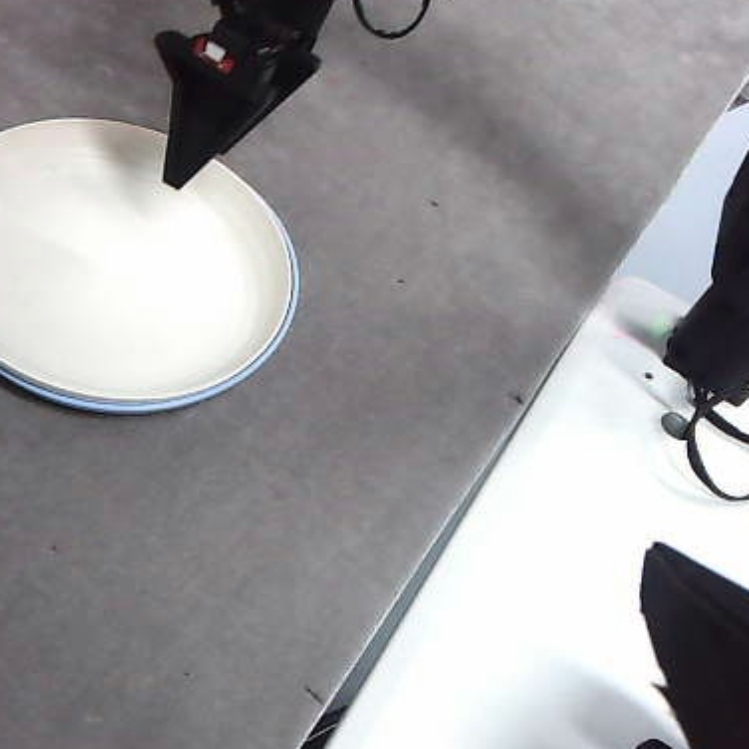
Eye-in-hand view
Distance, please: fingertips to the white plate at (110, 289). 0.425 m
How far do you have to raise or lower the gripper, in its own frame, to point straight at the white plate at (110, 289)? 0.077 m down
